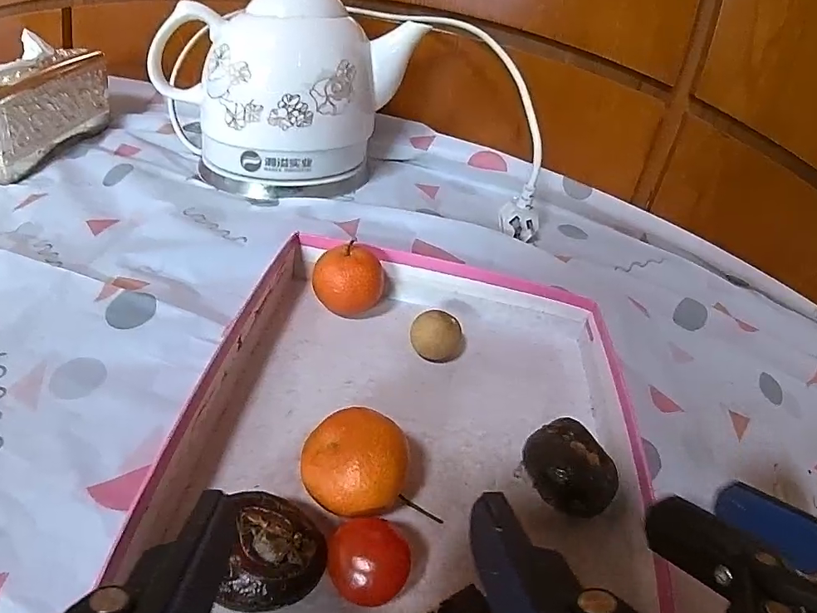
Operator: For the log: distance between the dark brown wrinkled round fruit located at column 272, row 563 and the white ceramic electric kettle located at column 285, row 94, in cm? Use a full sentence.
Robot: From the dark brown wrinkled round fruit located at column 272, row 563 to the white ceramic electric kettle located at column 285, row 94 it is 31.6cm.
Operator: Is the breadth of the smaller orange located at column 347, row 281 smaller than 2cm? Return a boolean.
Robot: False
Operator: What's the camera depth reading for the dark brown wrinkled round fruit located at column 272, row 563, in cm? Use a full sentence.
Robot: Measured from the camera, the dark brown wrinkled round fruit located at column 272, row 563 is 14.9cm away.
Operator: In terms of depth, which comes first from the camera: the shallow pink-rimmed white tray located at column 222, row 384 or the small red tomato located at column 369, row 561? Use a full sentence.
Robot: Of the small red tomato located at column 369, row 561 and the shallow pink-rimmed white tray located at column 222, row 384, the one nearer the lens is the small red tomato.
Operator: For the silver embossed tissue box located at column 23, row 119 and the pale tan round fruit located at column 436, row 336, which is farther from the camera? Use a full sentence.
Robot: Ranking the silver embossed tissue box located at column 23, row 119 and the pale tan round fruit located at column 436, row 336 by depth, the farther comes out as the silver embossed tissue box.
